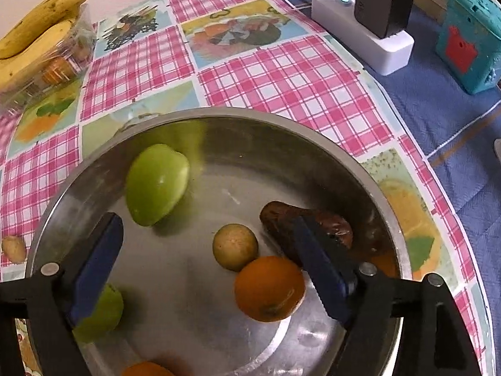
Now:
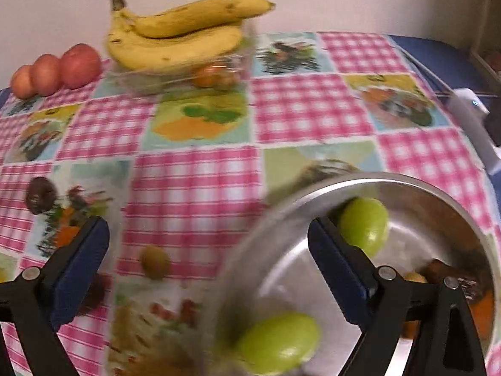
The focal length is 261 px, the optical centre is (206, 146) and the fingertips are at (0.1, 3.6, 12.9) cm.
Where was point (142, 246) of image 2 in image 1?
[10, 239]
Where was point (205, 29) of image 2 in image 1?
[43, 33]
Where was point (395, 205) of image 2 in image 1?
[213, 145]
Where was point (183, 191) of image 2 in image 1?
[30, 183]
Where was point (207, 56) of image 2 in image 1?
[40, 58]
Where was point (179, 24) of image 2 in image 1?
[22, 38]
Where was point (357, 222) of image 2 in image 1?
[145, 172]
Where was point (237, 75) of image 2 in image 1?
[73, 63]
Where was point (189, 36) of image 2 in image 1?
[31, 45]
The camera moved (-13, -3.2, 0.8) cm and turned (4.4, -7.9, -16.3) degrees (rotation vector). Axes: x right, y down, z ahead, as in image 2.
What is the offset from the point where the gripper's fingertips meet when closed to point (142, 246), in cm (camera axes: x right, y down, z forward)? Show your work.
Same point in image 1: (10, 239)
Lens distortion: too large to triangulate
Estimated depth ≈ 20.4 cm
Right of the camera ≈ -5.3 cm
Down from the camera ≈ 8.4 cm
Offset = (right, down, depth) − fingertips = (-5.3, 8.4, 20.4) − (0.1, 3.6, 12.9) = (-5.4, 4.8, 7.5) cm
Would closing now pinch that exact spot? no
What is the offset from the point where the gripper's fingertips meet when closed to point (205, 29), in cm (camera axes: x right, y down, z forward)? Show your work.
Same point in image 1: (43, 33)
Lens distortion: too large to triangulate
Estimated depth ≈ 30.8 cm
Right of the camera ≈ -0.2 cm
Down from the camera ≈ -14.9 cm
Offset = (right, down, depth) − fingertips = (-0.2, -14.9, 30.8) − (0.1, 3.6, 12.9) = (-0.3, -18.5, 17.9) cm
Would closing now pinch that exact spot? no
